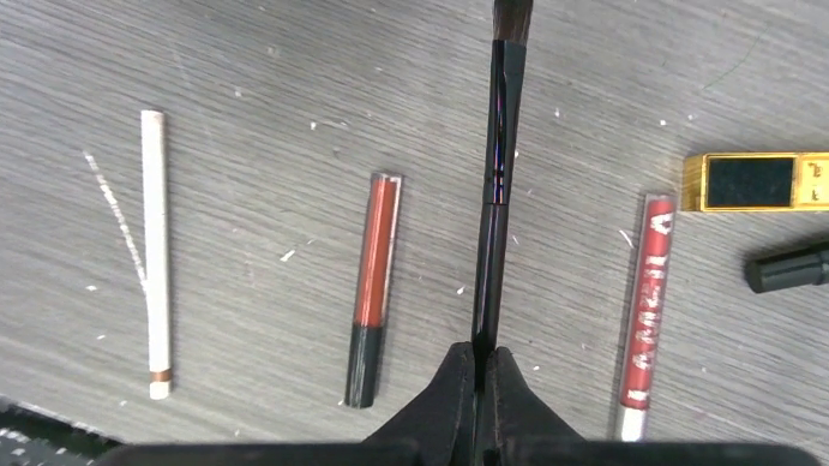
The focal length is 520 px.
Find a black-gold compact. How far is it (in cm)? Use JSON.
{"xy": [733, 180], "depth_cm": 20.2}
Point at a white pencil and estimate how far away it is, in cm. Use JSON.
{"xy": [154, 161], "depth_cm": 22.2}
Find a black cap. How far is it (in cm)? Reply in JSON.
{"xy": [786, 270], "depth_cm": 21.4}
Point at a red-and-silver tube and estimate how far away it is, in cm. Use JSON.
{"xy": [659, 204], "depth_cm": 22.1}
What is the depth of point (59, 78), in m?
0.221
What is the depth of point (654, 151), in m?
0.222
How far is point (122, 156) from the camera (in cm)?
22.6
